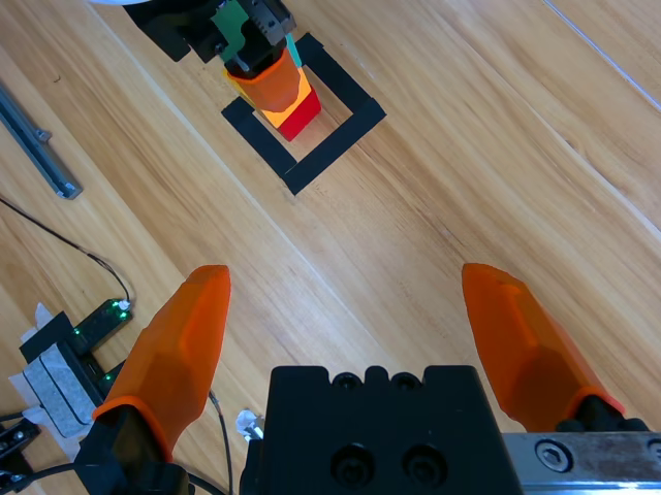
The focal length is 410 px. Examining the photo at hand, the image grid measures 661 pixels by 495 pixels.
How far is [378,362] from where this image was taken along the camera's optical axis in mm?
327

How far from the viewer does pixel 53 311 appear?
1.206 feet

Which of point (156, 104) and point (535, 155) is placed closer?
point (535, 155)

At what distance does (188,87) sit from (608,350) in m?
0.411

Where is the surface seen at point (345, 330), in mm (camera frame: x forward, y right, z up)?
(332, 12, -61)

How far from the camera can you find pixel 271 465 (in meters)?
0.065

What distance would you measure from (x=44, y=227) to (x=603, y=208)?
482 millimetres

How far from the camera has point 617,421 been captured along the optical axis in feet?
0.276

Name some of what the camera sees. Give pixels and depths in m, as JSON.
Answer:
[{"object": "tape square", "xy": [336, 139], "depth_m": 0.341}, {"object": "small green-lit board", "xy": [98, 321], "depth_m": 0.349}, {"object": "red block", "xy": [301, 118], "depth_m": 0.325}]

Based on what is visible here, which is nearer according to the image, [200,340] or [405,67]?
[200,340]

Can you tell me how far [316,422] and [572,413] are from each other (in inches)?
2.40

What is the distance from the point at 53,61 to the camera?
381mm

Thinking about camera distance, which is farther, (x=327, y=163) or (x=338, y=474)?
(x=327, y=163)

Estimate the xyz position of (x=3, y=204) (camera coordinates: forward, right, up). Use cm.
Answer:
(38.0, -31.0, 4.9)

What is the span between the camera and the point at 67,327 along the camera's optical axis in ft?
1.192

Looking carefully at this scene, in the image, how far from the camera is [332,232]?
338 mm

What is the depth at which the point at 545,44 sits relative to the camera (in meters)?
0.323

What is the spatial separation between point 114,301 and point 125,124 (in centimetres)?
16.2
